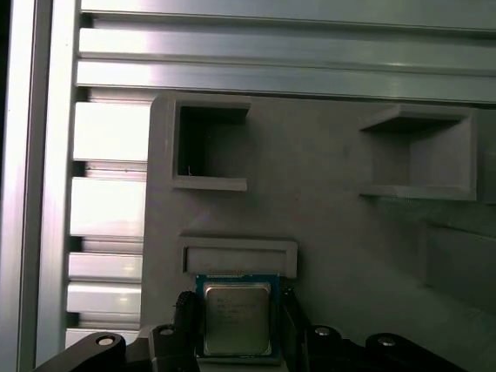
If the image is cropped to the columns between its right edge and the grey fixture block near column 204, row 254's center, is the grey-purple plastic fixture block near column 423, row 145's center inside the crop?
yes
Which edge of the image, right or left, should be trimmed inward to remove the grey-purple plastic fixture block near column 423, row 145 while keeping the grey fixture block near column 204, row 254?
right
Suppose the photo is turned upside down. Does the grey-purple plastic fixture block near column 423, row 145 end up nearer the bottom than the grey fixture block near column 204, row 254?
yes
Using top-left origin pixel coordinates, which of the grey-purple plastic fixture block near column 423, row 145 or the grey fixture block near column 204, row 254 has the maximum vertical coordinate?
the grey fixture block
